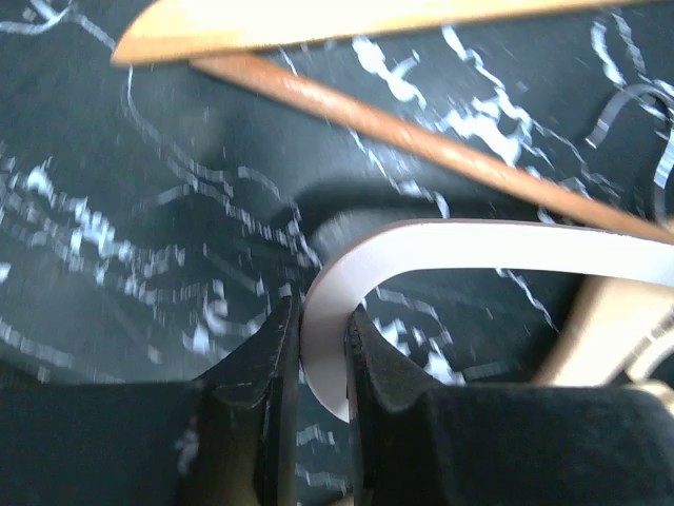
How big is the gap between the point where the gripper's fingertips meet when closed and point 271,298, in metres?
0.031

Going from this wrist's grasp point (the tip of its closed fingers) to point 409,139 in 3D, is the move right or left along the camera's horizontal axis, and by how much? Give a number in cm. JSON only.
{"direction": "right", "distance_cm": 3.0}

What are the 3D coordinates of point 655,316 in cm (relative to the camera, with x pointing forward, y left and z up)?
(18.5, -14.8, -2.8)

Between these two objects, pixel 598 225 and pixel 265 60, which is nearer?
pixel 265 60

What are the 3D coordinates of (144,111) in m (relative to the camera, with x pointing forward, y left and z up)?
(0.137, 0.062, 0.048)

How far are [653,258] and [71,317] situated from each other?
21.1 cm

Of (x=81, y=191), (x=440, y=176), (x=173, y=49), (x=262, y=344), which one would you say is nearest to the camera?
(x=262, y=344)

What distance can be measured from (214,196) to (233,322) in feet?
0.173

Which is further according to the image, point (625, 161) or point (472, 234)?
point (625, 161)

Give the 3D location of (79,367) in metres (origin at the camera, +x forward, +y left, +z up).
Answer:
(0.164, 0.100, -0.045)

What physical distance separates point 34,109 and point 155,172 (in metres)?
0.040

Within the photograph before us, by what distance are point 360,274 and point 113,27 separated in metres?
0.109

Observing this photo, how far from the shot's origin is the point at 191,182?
0.148 m

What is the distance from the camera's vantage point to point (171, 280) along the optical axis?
15.9cm

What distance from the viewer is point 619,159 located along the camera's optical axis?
0.593ft

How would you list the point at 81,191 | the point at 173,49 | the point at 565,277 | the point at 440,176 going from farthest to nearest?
1. the point at 565,277
2. the point at 440,176
3. the point at 81,191
4. the point at 173,49

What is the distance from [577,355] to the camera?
191 mm

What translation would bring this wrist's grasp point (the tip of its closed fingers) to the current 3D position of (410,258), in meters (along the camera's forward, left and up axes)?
(-0.020, -0.027, 0.018)

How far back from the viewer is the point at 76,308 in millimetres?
156

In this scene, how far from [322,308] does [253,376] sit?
2.11 inches

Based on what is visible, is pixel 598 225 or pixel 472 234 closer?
pixel 472 234

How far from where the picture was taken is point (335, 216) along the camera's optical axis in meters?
0.164

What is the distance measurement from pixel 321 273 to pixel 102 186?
8.3 centimetres

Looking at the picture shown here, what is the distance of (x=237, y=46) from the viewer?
122mm

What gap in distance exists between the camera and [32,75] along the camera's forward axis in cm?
12.7

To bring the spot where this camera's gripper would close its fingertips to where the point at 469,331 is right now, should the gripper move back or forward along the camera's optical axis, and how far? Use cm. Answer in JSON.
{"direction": "forward", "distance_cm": 4.8}

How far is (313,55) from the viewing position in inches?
5.56
